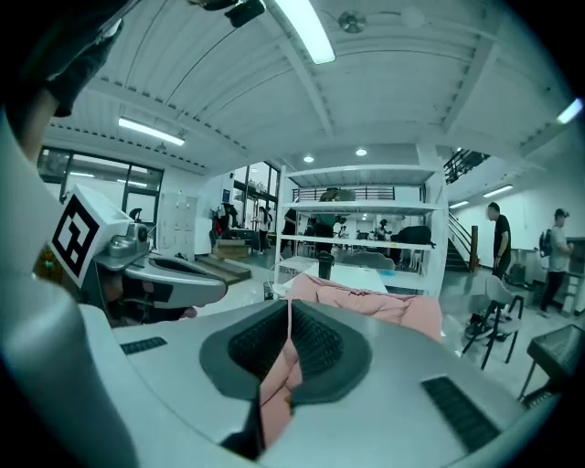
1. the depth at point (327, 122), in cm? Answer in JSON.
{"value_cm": 179}
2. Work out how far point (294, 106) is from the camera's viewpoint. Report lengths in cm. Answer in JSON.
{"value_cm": 167}
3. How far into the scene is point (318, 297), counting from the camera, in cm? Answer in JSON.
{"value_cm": 61}
